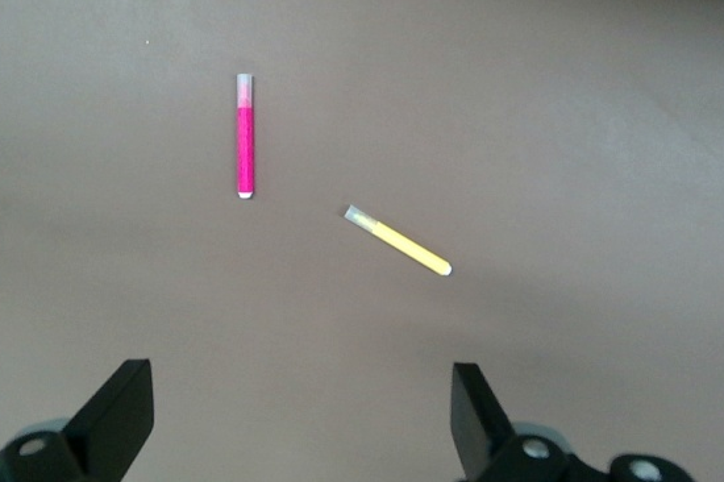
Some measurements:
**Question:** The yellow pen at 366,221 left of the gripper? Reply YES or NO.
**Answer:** NO

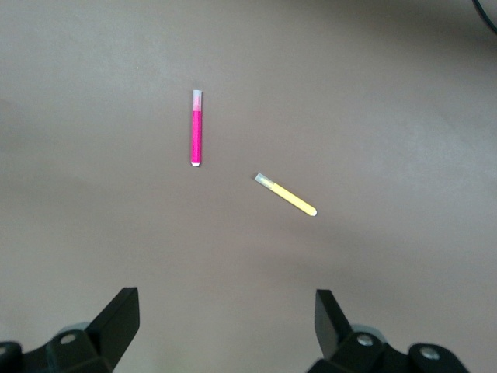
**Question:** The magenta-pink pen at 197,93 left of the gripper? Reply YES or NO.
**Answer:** YES

